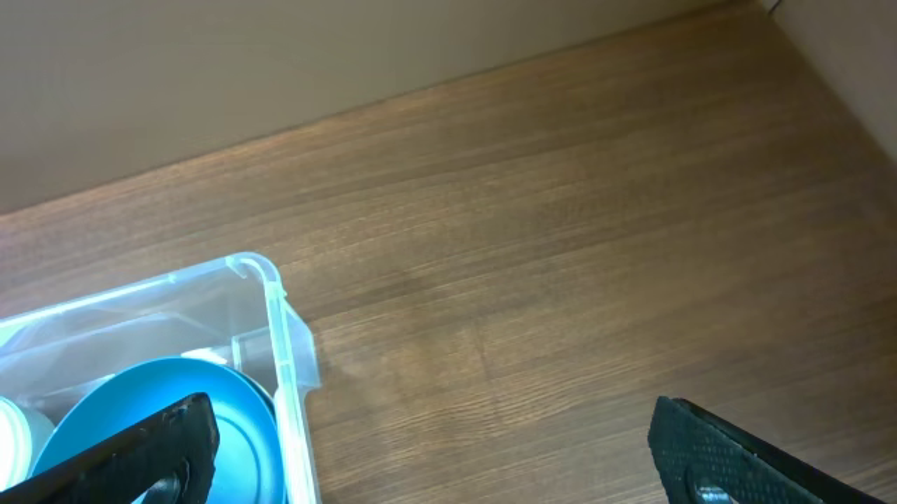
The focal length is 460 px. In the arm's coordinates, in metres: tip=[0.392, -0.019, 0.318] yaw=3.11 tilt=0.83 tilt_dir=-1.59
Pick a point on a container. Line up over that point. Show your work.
Container: at (210, 314)
Spot straight below the gripper: (452, 435)
Error right in the image ~ -0.198 m
Error up in the image ~ 0.091 m
Image right, in the arm's axes = (cos(yaw), sin(yaw)) = (cos(3.11), sin(3.11)) = (-1.000, 0.032)
Image up, in the arm's axes = (-sin(yaw), cos(yaw)) = (-0.032, -1.000)
Move = error right * image right + error up * image up = -0.198 * (-1.000, 0.032) + 0.091 * (-0.032, -1.000) = (0.195, -0.097) m
Target = tip + move = (0.392, -0.019) + (0.195, -0.097) = (0.587, -0.116) m
Distance to move = sqrt(0.195**2 + (-0.097)**2) = 0.218 m
Lined up to begin with (within 0.02 m)? 0.218 >= 0.02, so no
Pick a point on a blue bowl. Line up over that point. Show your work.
Blue bowl: at (157, 382)
Spot straight below the gripper: (452, 435)
Error right in the image ~ -0.241 m
Error up in the image ~ 0.037 m
Image right, in the arm's axes = (cos(yaw), sin(yaw)) = (cos(3.11), sin(3.11)) = (-1.000, 0.032)
Image up, in the arm's axes = (-sin(yaw), cos(yaw)) = (-0.032, -1.000)
Move = error right * image right + error up * image up = -0.241 * (-1.000, 0.032) + 0.037 * (-0.032, -1.000) = (0.240, -0.045) m
Target = tip + move = (0.392, -0.019) + (0.240, -0.045) = (0.632, -0.064) m
Distance to move = sqrt(0.240**2 + (-0.045)**2) = 0.244 m
Lined up to begin with (within 0.02 m)? 0.244 >= 0.02, so no
